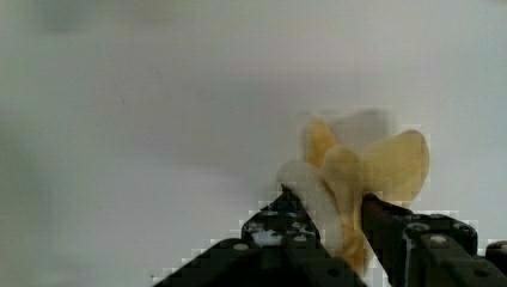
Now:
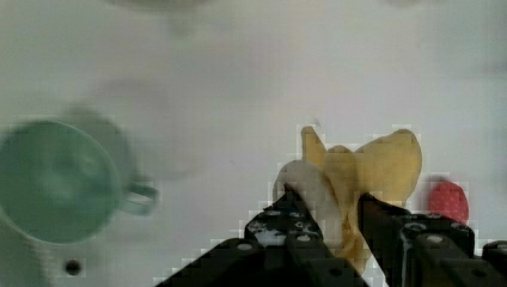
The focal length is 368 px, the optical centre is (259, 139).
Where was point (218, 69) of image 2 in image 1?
out of view
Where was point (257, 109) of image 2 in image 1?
out of view
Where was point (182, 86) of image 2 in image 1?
out of view
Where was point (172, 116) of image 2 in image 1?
out of view
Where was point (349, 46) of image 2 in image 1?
out of view
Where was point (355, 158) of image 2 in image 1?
moved
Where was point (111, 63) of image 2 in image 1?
out of view
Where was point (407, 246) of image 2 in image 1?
on the gripper
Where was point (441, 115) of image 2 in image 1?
out of view
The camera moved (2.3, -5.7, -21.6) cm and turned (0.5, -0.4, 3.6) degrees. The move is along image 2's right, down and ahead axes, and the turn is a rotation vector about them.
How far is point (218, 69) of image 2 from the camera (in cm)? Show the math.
In image 1: out of view, so can't triangulate
Estimated depth: about 41.0 cm
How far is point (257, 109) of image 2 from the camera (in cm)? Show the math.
In image 1: out of view, so can't triangulate
Estimated depth: about 40.6 cm
